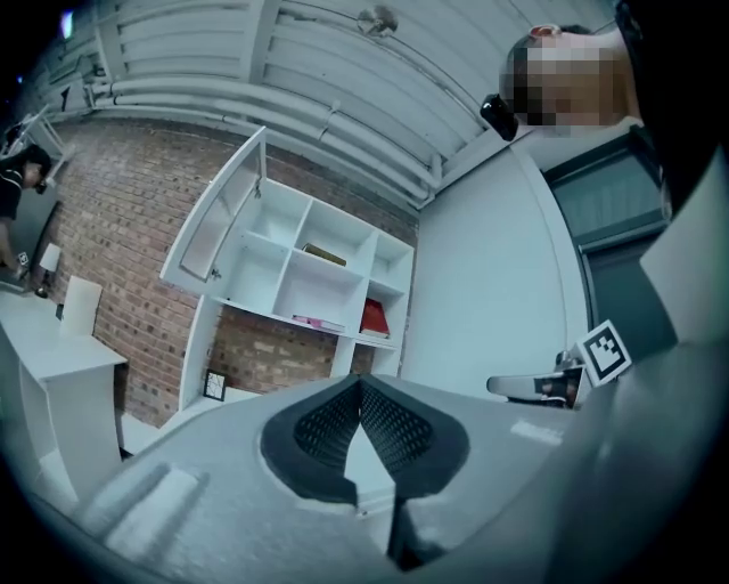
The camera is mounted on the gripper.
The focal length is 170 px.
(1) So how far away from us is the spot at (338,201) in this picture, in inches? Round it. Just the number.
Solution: 51
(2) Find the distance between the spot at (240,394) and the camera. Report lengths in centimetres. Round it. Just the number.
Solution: 72
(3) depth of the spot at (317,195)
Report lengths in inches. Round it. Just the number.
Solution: 48
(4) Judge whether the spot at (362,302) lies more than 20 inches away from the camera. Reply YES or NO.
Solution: YES
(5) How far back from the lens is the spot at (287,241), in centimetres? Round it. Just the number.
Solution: 98
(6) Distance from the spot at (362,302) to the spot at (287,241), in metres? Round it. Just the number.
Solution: 0.59
